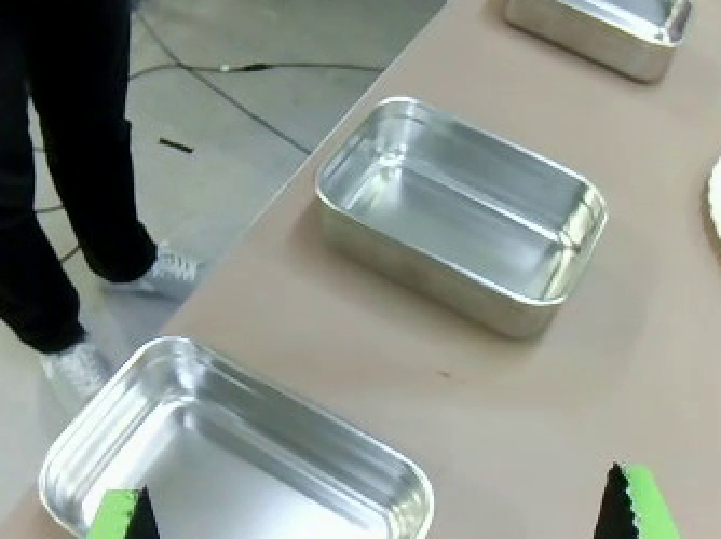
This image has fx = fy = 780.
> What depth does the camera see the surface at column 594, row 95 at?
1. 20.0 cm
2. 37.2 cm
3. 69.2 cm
3. 69.2 cm
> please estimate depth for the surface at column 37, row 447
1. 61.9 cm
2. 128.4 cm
2. 128.4 cm
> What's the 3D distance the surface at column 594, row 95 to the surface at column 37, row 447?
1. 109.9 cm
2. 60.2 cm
1. 109.9 cm
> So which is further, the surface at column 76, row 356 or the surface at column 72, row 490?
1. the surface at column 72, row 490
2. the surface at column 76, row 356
2. the surface at column 76, row 356
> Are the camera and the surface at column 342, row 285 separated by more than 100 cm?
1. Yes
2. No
2. No
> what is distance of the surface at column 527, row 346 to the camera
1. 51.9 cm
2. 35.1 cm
1. 51.9 cm
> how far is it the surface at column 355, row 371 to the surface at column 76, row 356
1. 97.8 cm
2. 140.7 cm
1. 97.8 cm
